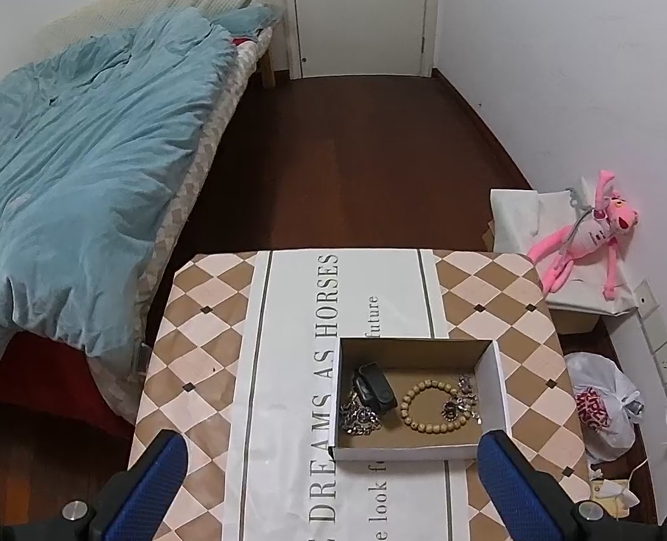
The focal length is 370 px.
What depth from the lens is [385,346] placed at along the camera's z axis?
0.393 meters

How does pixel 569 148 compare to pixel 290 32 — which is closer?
pixel 569 148

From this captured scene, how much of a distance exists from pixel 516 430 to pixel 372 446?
17.7cm

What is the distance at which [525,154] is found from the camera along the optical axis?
128.8 centimetres

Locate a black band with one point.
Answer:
(374, 386)

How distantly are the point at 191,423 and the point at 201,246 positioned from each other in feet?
3.007

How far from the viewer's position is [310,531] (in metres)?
0.308

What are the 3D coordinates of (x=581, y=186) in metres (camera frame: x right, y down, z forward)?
(0.732, -0.279, 0.907)

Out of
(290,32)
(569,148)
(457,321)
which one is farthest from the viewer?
(290,32)

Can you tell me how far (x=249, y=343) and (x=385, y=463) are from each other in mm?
226

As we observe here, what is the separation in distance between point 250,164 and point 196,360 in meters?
1.244

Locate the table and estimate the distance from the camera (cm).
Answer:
[219,400], 40.8 cm

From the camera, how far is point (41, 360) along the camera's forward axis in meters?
0.466

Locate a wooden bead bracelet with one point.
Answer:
(428, 409)

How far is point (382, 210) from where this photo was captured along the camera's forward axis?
1.307 m

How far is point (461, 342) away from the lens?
378 mm

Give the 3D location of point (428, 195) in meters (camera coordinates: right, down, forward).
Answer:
(0.356, -0.291, 1.362)

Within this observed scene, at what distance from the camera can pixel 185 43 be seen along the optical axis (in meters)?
1.124

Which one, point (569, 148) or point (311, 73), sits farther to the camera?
point (311, 73)

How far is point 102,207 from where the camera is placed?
461 millimetres
